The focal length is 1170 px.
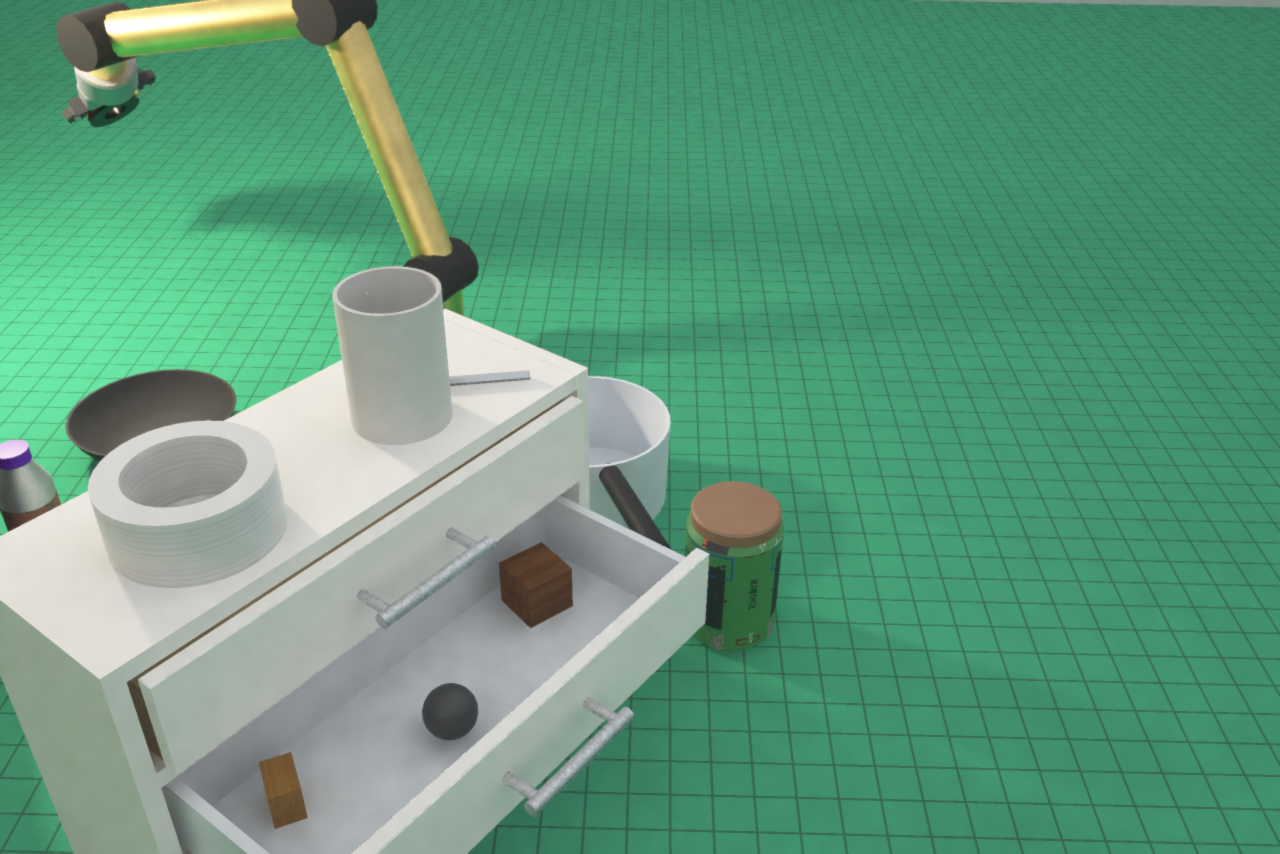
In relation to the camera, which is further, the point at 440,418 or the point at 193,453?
the point at 440,418

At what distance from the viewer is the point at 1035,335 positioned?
5.124 feet

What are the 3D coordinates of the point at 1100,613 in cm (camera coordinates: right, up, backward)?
(43.9, -17.8, -111.4)

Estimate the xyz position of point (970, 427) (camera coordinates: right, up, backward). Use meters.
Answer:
(0.389, -0.001, -1.376)

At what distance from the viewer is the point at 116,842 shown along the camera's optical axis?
78.2cm

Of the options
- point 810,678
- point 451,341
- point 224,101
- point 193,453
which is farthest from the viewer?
point 224,101

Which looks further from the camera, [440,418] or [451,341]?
[451,341]

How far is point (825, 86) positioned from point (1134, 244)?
84.5 centimetres

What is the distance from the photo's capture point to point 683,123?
2.23 metres

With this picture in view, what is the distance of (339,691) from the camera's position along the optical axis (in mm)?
854

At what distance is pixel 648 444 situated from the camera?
1.28 meters

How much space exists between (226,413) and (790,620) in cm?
68.3

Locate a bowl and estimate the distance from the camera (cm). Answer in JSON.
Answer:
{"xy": [146, 407], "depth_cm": 135.7}

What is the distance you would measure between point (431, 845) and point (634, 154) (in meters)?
1.56

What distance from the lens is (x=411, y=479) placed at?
2.619ft

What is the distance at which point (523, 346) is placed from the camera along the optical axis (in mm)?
950

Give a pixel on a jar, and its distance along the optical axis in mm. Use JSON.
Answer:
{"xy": [737, 561], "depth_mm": 999}

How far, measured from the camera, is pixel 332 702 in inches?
33.55

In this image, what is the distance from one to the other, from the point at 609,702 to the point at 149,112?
1.85 meters
